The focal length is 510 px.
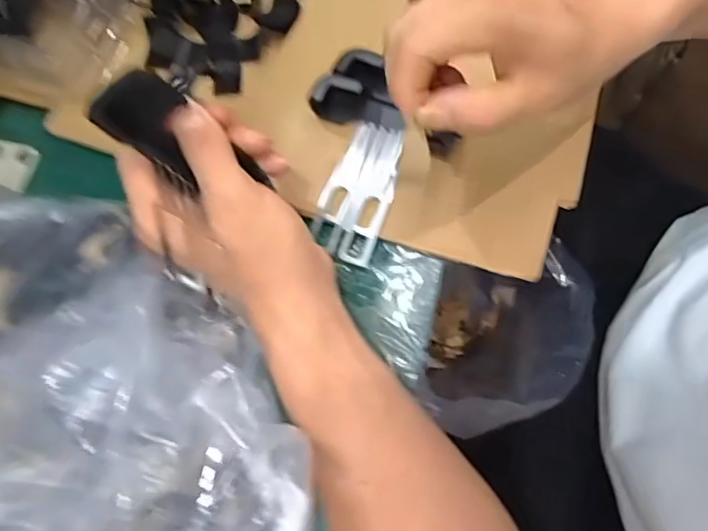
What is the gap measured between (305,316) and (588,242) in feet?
1.139

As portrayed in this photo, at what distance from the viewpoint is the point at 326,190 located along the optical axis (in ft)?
1.178

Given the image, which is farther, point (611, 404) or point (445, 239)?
point (611, 404)

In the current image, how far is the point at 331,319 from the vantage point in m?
0.283

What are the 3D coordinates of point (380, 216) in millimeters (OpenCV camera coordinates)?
(20, -34, 347)

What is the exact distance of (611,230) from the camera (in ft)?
1.624

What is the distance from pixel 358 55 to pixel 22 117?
255 millimetres

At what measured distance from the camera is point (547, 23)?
0.682 ft

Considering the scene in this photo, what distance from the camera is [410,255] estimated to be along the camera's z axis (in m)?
0.352

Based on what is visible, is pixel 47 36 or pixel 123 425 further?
pixel 47 36

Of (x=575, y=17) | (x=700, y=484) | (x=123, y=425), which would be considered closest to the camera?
(x=575, y=17)

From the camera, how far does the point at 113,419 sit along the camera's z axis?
0.245 m

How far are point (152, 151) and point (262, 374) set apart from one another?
0.413ft

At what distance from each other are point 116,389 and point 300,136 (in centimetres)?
20.1

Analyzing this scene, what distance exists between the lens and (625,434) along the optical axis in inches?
13.72

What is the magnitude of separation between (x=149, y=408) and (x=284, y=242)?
9.3 centimetres

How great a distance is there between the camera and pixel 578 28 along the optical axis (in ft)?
0.699

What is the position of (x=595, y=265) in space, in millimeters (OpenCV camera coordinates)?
(241, 0, 483)

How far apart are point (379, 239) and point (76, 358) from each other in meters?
0.180

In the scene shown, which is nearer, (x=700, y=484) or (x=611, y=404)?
(x=700, y=484)

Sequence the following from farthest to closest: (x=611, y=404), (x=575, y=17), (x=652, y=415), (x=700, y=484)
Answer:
(x=611, y=404)
(x=652, y=415)
(x=700, y=484)
(x=575, y=17)

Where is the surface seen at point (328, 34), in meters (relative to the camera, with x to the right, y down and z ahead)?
(-0.018, -0.176, 0.383)

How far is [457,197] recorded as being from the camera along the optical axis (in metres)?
0.338
